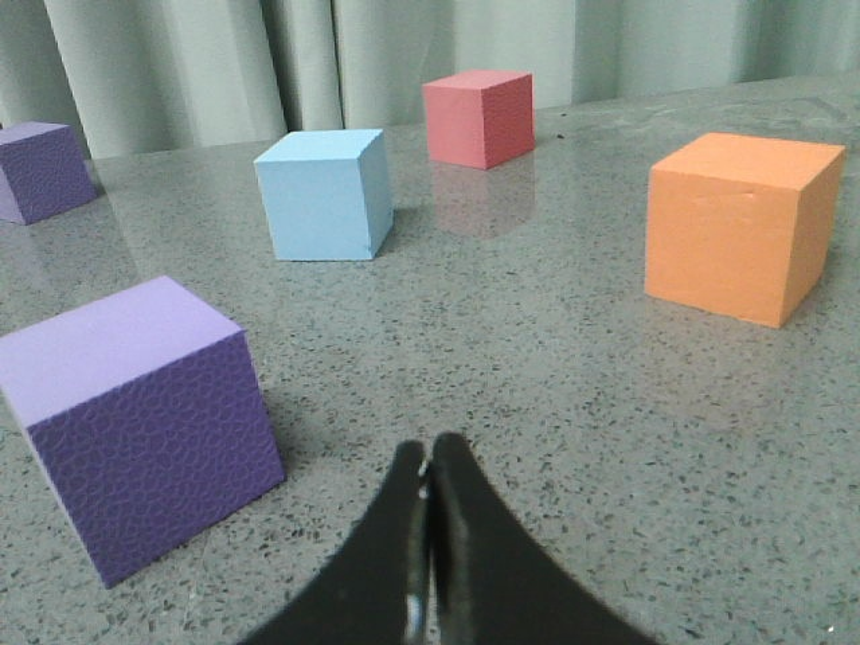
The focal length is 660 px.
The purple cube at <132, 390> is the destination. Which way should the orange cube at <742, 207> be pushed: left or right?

left

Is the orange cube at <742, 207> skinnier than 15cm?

yes

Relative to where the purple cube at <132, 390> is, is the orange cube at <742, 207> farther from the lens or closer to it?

farther

